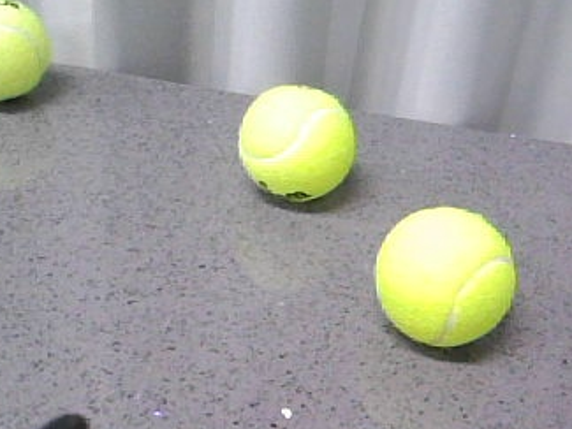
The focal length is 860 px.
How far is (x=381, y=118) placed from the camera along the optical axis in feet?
2.053

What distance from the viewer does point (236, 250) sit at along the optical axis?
468 millimetres

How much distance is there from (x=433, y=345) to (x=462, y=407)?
0.033 metres

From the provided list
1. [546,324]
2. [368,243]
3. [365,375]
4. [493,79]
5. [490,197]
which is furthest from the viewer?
[493,79]

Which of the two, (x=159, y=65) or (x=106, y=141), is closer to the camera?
(x=106, y=141)

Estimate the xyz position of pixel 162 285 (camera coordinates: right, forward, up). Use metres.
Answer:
(-0.061, 0.436, -0.035)

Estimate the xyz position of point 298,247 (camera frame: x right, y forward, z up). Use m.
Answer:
(0.007, 0.477, -0.018)

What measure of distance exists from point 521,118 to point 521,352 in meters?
0.276

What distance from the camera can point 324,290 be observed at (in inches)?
17.56

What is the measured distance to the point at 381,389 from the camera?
38.9 centimetres

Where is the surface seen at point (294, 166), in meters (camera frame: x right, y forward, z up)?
(0.005, 0.480, 0.027)

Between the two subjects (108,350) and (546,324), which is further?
(546,324)

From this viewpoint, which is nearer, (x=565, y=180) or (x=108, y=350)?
(x=108, y=350)

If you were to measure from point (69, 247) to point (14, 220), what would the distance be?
3.7 centimetres

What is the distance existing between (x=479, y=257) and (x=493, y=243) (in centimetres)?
1.3

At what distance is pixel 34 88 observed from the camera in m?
0.600

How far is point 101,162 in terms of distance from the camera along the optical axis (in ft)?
1.741

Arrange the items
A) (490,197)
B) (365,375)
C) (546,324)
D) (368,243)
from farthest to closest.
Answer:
(490,197) → (368,243) → (546,324) → (365,375)

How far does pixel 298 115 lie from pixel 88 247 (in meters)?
0.132

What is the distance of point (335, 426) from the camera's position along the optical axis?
14.46 inches

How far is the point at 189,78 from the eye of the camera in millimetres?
651

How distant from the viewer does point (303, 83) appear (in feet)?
2.082

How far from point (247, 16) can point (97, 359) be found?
302 millimetres
